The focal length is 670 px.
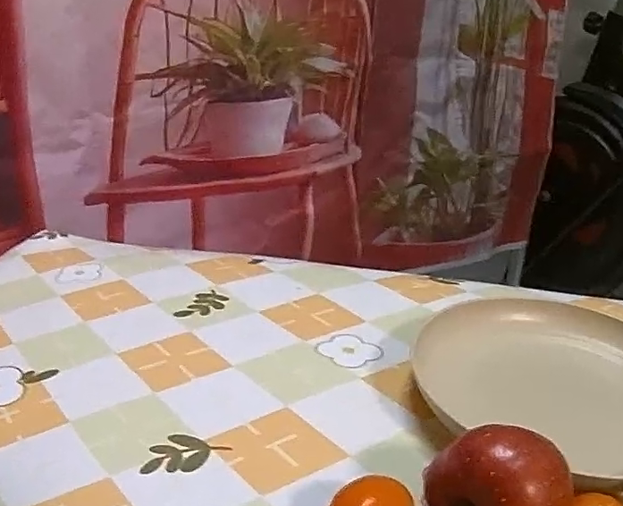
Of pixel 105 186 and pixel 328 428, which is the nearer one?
pixel 328 428

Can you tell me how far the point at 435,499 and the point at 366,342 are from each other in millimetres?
187

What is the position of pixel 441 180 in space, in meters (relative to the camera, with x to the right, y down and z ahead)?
(0.240, -0.142, 1.244)

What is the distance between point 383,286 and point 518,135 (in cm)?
90.1

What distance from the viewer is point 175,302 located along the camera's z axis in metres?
0.500

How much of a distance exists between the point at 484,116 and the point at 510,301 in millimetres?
862

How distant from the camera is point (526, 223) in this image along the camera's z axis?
1.446 metres

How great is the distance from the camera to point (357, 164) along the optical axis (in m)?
1.117

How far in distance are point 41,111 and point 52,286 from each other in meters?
0.346

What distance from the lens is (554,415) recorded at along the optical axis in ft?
1.228

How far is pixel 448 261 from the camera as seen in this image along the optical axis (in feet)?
4.377

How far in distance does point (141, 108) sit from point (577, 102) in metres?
0.973

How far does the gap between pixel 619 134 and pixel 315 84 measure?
2.330 feet

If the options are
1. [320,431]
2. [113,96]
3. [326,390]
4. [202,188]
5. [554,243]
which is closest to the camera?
[320,431]

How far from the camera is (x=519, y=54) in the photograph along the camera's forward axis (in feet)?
4.090

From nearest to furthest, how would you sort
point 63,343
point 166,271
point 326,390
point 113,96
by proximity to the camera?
point 326,390, point 63,343, point 166,271, point 113,96

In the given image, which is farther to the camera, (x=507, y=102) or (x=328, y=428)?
(x=507, y=102)

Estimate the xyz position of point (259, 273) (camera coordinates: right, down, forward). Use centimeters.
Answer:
(-4.3, 1.6, 55.6)

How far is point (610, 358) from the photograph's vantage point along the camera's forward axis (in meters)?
0.434

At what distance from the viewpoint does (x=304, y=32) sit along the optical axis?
968 mm

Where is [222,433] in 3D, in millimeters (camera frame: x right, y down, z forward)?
(-50, 97, 355)

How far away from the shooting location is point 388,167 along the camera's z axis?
1158 mm
